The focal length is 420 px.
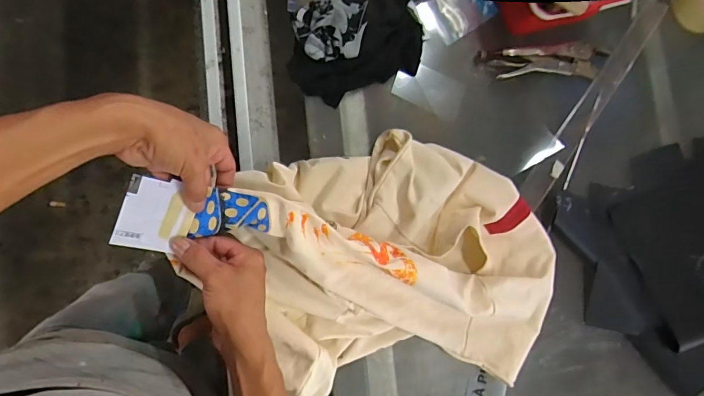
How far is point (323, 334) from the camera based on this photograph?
1.685 feet

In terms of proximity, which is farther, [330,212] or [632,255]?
[632,255]

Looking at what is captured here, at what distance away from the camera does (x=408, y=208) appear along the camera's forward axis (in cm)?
54.7

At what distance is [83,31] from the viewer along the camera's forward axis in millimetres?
1219

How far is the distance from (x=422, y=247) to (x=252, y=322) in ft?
0.866

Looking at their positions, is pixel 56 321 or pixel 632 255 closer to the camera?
pixel 56 321

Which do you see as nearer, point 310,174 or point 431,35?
point 310,174

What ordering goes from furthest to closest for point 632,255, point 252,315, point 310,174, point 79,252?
1. point 79,252
2. point 632,255
3. point 310,174
4. point 252,315

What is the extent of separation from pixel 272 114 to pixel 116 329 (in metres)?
0.335

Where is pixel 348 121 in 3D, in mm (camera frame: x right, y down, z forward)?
(-5, -106, 589)

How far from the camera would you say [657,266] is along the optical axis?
23.47 inches

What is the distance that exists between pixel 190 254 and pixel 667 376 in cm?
67.6

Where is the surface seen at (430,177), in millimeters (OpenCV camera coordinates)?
(101, -26, 547)

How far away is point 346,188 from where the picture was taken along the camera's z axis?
0.558 m

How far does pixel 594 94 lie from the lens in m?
0.631

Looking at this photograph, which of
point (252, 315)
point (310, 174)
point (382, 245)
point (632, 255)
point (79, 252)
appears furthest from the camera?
point (79, 252)

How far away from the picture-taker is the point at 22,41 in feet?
3.853

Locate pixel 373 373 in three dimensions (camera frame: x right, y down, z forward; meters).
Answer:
(0.028, 0.229, 0.554)

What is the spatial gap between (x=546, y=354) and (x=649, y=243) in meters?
0.216

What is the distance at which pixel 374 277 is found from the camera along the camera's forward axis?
1.670ft

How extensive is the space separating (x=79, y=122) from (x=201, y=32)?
272 millimetres

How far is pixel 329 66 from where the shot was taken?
0.565 m

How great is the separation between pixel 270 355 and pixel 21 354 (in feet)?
0.808
